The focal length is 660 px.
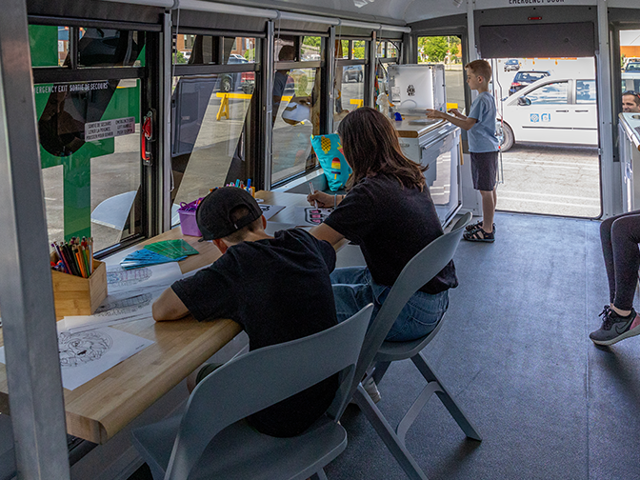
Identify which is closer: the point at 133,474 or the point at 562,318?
the point at 133,474

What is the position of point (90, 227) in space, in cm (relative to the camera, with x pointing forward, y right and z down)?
(267, -93, -5)

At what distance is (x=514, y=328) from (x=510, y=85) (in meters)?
7.20

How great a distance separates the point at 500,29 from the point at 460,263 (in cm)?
258

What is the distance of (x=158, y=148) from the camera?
291 centimetres

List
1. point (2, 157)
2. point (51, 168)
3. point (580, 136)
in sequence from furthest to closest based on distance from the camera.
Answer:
point (580, 136)
point (51, 168)
point (2, 157)

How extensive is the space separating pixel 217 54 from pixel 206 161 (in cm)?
54

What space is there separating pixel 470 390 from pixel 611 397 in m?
0.62

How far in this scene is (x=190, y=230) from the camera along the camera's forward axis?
2726 mm

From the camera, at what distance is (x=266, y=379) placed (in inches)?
51.7

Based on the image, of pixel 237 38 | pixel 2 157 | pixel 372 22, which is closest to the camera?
pixel 2 157

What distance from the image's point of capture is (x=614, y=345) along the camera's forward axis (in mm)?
3506

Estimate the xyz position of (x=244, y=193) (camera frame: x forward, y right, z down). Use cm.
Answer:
(192, -22, -13)

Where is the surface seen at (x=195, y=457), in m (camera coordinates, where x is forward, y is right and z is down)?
(1.34, -0.25, 0.44)

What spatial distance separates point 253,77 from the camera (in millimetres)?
3775

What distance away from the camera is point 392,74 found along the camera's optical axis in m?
5.94

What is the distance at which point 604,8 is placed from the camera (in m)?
5.76

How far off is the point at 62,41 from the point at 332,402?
154 cm

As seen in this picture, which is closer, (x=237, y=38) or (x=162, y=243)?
(x=162, y=243)

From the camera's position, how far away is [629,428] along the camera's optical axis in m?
2.68

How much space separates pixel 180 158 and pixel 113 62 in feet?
2.20

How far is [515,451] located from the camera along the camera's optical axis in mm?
2519

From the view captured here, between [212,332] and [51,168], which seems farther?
[51,168]
